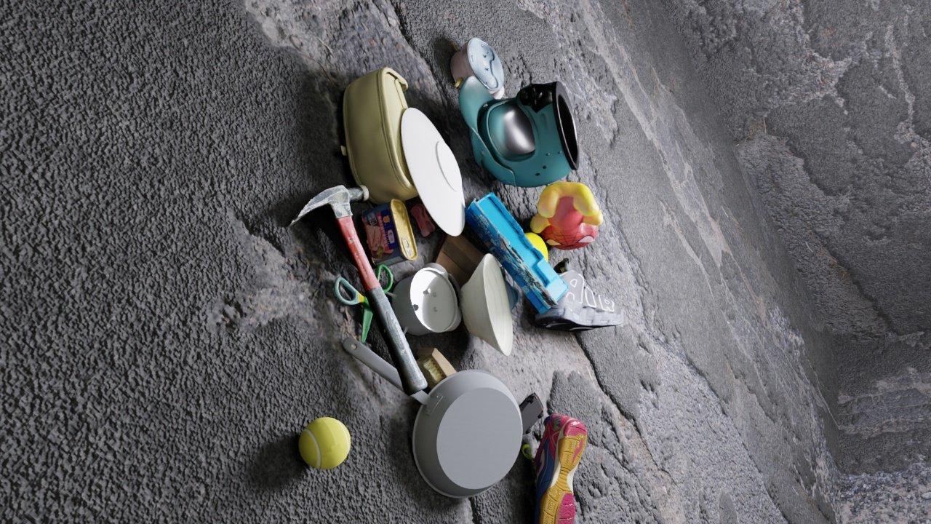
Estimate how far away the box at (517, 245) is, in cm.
124.6
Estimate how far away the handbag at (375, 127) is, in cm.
111.6
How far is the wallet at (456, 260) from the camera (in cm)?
120.6
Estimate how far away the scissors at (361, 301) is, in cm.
100.6
